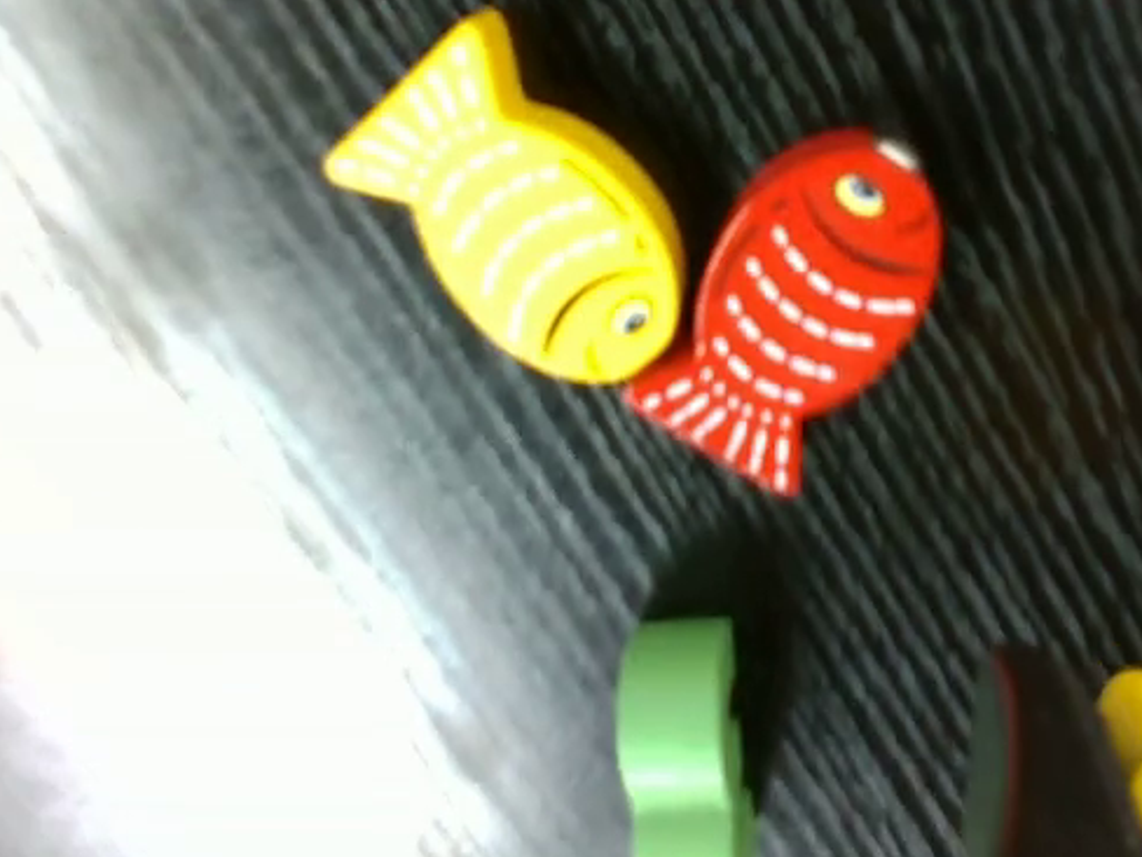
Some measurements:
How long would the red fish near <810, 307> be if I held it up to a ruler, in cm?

around 4 centimeters

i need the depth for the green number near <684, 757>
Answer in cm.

around 17 centimeters

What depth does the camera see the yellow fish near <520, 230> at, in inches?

around 6 inches

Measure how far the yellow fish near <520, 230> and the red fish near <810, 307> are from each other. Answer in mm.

around 33 millimeters

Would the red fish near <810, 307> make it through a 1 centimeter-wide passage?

no

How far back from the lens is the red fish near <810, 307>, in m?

around 0.16 meters

